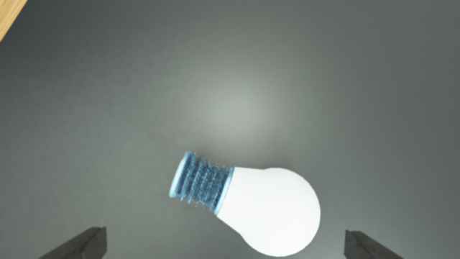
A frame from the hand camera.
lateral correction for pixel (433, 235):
right
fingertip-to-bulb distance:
1.2 in
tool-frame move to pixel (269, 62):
right 0.9 in, up 2.7 in, forward 2.7 in
